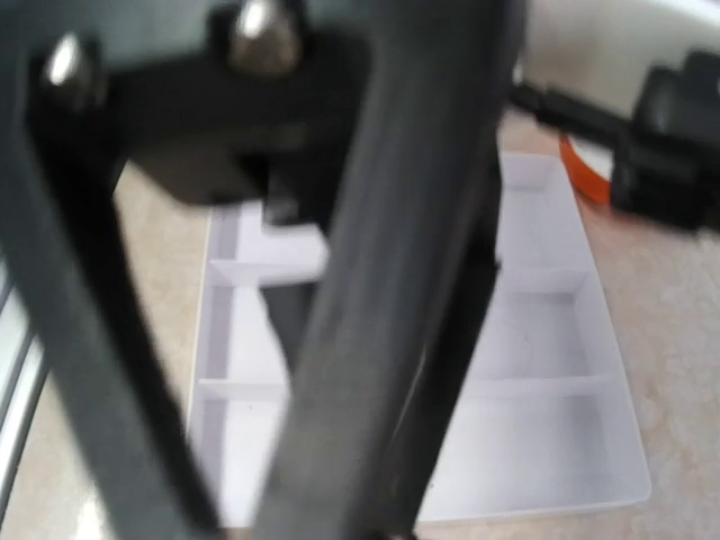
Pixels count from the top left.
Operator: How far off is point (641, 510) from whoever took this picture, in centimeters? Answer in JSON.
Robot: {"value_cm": 33.2}
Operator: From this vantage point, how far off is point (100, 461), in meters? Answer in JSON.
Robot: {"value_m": 0.055}
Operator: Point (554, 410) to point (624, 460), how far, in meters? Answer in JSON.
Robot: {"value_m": 0.059}
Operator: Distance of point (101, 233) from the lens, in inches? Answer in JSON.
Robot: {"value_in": 2.6}
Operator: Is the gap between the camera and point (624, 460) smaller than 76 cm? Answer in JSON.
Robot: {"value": true}
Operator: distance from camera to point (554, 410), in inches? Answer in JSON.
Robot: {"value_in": 14.3}
